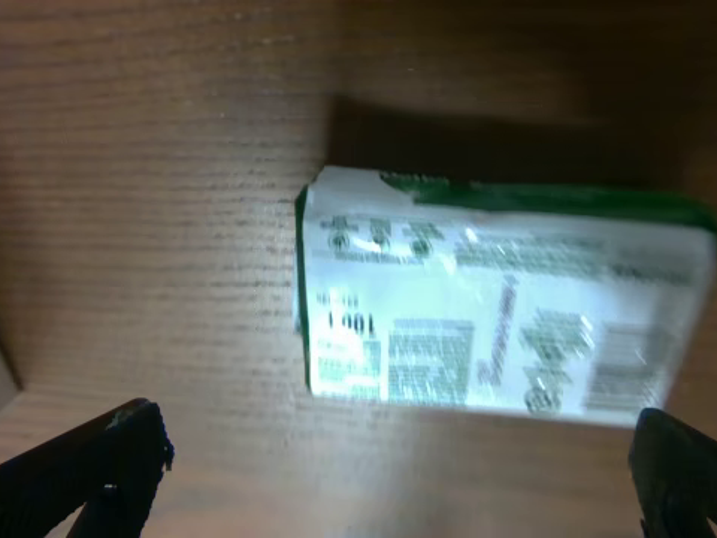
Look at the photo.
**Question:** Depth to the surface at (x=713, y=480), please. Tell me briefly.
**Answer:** It's 2.7 inches away.

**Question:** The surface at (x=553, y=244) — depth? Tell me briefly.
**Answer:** I'd estimate 3.9 inches.

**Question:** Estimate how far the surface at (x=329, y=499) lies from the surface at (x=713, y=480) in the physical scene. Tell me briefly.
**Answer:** About 5.6 inches.

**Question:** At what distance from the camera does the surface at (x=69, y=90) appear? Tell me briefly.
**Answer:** Its depth is about 5.1 inches.

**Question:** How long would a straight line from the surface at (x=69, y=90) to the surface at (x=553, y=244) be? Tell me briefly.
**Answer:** About 5.0 inches, straight-line.

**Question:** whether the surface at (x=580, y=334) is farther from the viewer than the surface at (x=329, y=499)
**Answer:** no

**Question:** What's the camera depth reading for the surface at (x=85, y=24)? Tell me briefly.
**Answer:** Approximately 4.8 inches.

